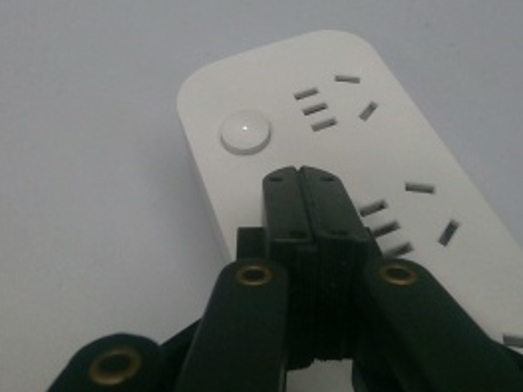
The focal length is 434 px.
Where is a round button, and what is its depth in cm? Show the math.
Position in the image: (245, 130)
Edges: (219, 133), (269, 133)
Span in the image = 269 − 219 = 50 px
True span ≈ 1.5 cm
Distance = focal length × true span ÷ span in the image = 434 × 1.5 ÷ 50 = 13.0 cm
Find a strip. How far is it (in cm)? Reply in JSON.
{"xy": [325, 126], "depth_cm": 13.6}
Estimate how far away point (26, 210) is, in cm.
15.7
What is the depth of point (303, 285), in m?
0.07
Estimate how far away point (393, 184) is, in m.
0.12
